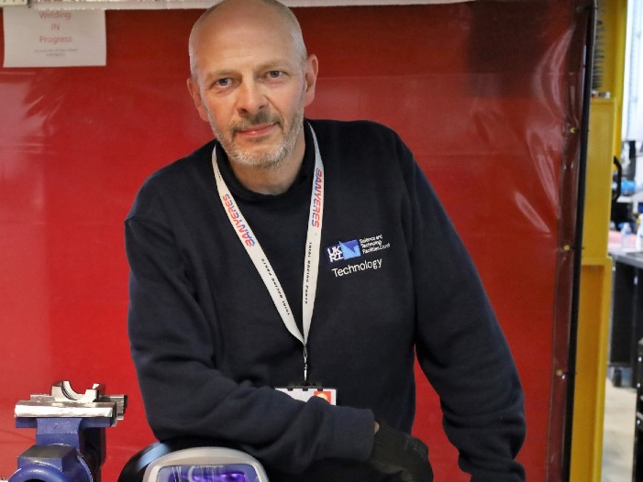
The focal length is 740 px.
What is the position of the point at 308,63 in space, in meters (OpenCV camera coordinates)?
(-0.03, -0.38, 1.57)

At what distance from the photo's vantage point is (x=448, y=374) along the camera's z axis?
1.44 m

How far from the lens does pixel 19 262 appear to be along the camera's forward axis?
274cm

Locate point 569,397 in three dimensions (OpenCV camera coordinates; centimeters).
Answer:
(89, 56, 267)

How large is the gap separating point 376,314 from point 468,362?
0.20 m

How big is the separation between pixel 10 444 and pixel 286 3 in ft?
6.39

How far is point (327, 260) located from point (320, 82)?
1329mm

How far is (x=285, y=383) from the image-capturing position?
57.5 inches

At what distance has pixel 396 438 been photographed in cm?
129

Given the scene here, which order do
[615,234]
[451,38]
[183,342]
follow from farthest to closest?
[615,234]
[451,38]
[183,342]

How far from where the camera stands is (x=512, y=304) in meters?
2.69

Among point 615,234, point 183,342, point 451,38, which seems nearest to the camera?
point 183,342

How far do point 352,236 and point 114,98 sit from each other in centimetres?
154

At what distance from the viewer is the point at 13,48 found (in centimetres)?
264

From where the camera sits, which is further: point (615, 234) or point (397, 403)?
point (615, 234)

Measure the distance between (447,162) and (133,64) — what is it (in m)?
1.19

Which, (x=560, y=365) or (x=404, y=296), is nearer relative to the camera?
(x=404, y=296)

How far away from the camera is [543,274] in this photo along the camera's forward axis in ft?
8.78

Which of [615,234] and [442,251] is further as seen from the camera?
[615,234]

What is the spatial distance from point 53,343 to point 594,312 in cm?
203

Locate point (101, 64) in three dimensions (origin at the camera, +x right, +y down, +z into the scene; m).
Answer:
(-0.79, -0.64, 2.65)

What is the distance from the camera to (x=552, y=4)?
2562 mm

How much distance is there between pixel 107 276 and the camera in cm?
274
